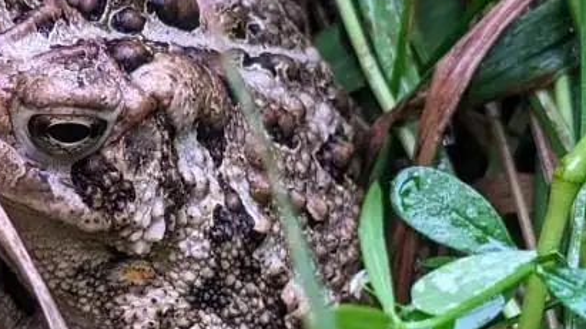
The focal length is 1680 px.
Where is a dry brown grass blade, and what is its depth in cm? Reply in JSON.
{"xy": [7, 242], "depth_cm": 16.6}
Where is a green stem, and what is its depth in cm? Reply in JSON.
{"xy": [558, 221], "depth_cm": 16.2}
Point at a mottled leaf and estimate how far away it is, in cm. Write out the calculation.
Location: (448, 210)
Opposite edges: (394, 180), (512, 247)
Apparent size = sqrt((512 - 394)^2 + (247 - 180)^2) = 136 px
Physical size ≈ 1.4 cm
Distance = focal length * physical size / apparent size = 1680 * 1.4 / 136 = 17.3 cm
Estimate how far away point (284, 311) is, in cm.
20.2
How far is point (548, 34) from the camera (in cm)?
20.6
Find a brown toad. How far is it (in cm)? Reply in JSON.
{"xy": [140, 165], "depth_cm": 19.1}
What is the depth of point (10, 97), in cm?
18.1
